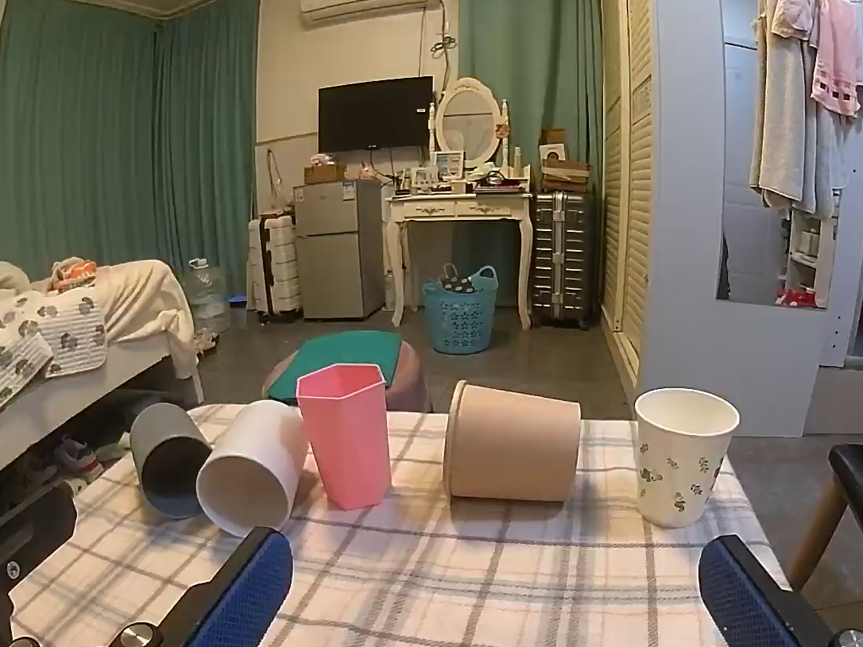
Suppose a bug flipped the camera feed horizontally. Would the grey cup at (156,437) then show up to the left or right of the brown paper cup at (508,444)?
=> Right
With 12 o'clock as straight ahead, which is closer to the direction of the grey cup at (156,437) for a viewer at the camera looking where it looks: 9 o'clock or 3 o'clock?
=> 9 o'clock
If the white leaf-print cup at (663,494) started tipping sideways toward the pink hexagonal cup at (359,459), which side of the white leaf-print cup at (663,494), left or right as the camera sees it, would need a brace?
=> Left
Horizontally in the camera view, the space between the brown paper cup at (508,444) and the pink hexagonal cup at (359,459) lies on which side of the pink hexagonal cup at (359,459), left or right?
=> Right
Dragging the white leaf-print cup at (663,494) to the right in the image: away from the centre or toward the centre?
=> Away from the centre
